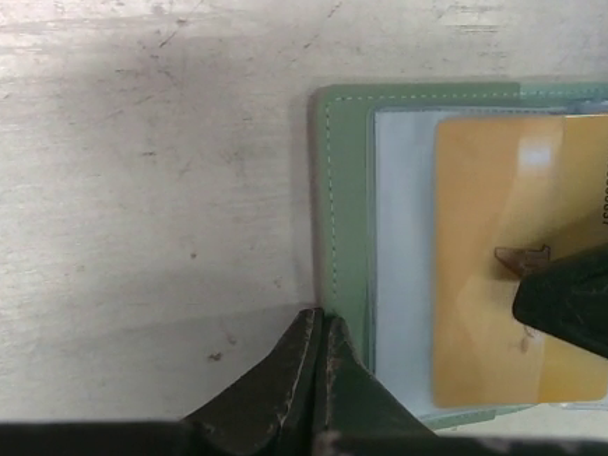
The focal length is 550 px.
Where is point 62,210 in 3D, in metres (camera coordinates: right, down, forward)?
(-0.055, -0.004, 0.128)

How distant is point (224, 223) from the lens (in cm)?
13.9

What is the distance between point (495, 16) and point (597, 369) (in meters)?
0.105

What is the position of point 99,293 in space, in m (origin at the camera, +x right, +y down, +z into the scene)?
(-0.049, 0.016, 0.135)

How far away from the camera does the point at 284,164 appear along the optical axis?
13.9cm

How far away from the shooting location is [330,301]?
149 millimetres

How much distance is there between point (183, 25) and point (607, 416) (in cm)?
19.3

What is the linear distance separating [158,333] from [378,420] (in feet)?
0.262

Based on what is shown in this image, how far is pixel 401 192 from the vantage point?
14.5 centimetres

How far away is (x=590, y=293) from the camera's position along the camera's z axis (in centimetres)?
12.3

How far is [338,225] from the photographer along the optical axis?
145 millimetres

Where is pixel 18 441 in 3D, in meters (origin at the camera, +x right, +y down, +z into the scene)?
(-0.017, 0.013, 0.033)

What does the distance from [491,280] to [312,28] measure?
0.267ft

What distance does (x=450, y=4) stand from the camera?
0.141 m

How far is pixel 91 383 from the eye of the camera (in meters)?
0.139

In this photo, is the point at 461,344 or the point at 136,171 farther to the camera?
the point at 461,344

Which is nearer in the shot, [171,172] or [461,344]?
[171,172]

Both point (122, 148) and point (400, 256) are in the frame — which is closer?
point (122, 148)

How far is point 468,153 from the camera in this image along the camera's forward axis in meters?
0.144

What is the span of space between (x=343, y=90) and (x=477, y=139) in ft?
0.123

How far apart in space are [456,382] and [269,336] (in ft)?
0.188
